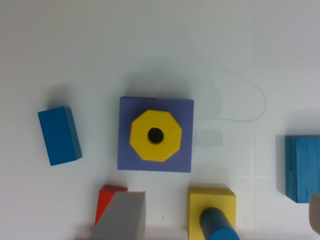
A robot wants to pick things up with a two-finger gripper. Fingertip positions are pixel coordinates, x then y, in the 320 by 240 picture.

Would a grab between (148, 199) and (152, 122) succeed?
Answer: No

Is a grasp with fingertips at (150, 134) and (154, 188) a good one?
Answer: No

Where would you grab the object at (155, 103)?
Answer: [[116, 132], [194, 134]]

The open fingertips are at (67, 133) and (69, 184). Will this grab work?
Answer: No

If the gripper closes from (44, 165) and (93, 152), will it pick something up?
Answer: Yes

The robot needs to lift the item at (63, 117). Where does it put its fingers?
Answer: [[40, 140], [85, 130]]

